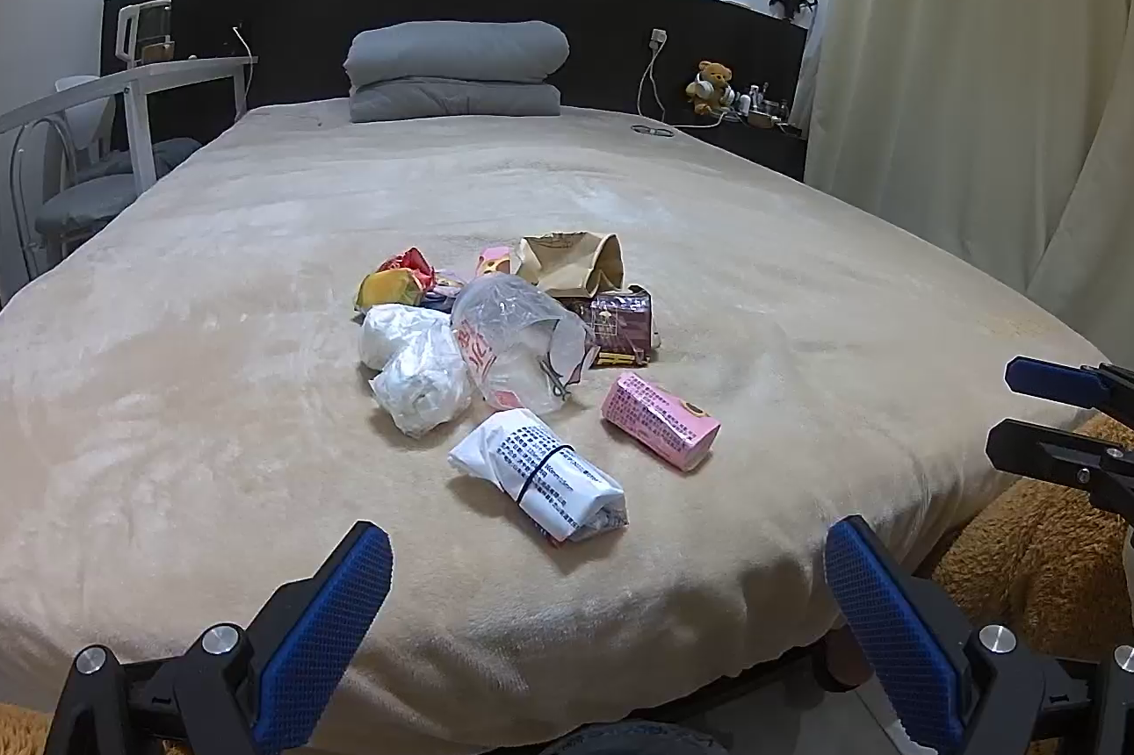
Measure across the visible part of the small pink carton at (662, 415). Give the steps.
Physical size ≈ 3.3 cm
Opposite edges: (644, 444), (676, 396)
Apparent size = √((676 - 644)² + (444 - 396)²) = 58 px
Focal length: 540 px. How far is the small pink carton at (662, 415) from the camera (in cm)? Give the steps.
Depth = focal length · physical size / apparent size = 540 · 3.3 / 58 = 30.7 cm
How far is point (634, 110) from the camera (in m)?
2.046
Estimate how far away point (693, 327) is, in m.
0.410
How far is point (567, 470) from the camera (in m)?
0.243
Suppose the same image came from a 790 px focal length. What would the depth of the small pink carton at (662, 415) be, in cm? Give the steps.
Depth = focal length · physical size / apparent size = 790 · 3.3 / 58 = 44.9 cm
